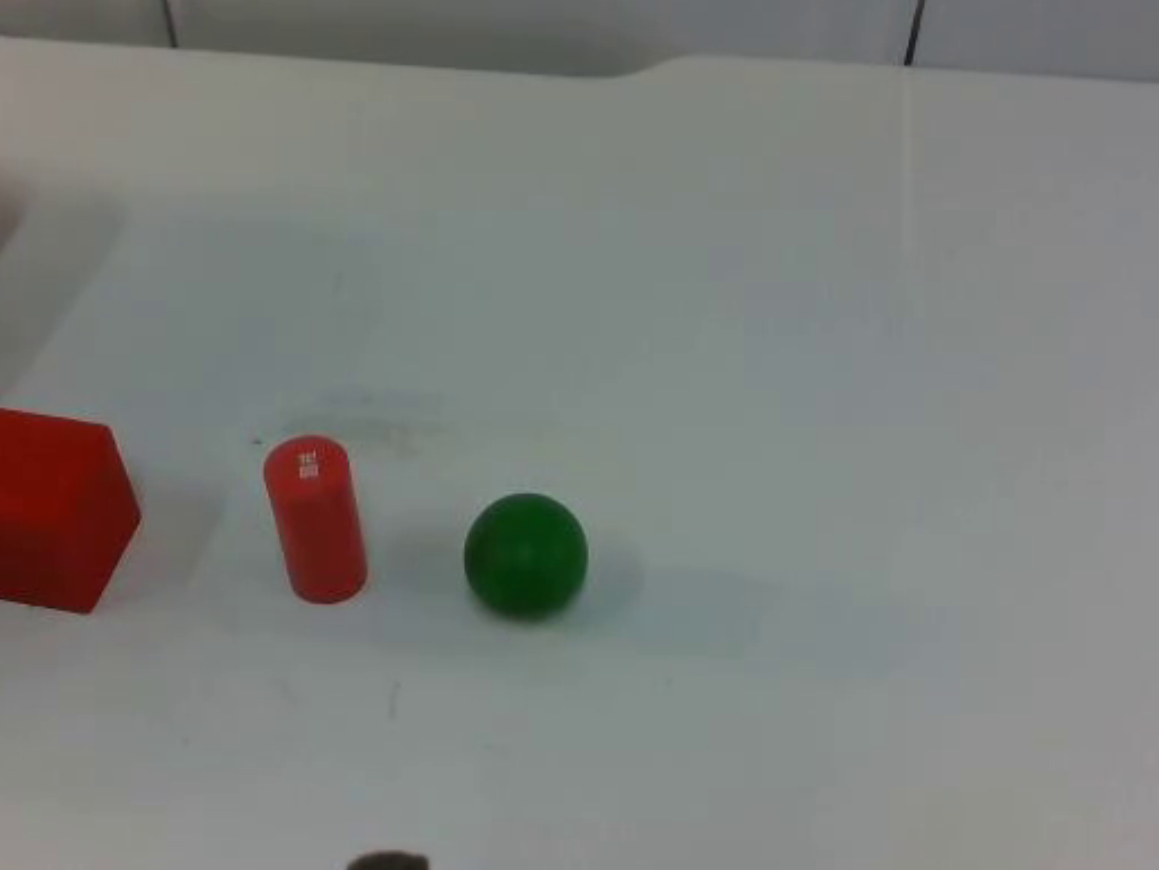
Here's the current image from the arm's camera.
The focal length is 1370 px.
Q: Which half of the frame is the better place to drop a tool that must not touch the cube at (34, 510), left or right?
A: Right.
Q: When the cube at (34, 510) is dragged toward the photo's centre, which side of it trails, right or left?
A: Left.
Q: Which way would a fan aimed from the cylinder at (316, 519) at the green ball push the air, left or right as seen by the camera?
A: Right.
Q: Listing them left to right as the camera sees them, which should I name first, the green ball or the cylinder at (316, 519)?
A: The cylinder.
